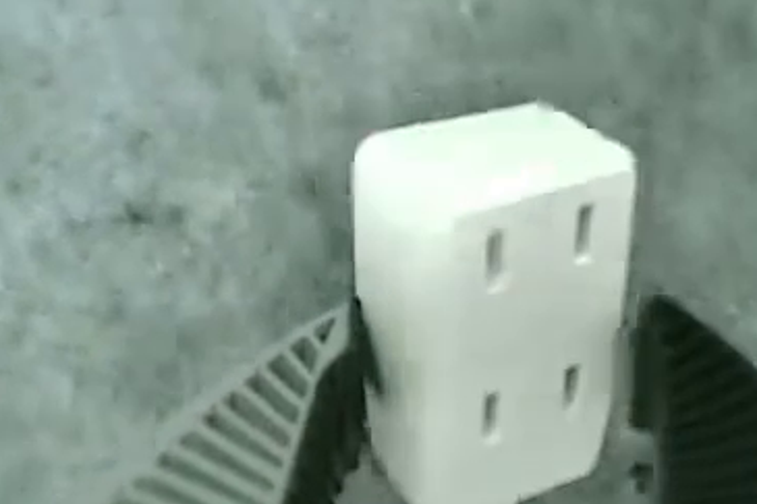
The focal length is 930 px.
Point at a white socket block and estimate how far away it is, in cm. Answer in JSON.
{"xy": [475, 204], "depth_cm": 10.2}
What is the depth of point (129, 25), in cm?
11.8
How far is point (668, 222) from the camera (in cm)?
14.3
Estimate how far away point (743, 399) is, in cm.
10.0
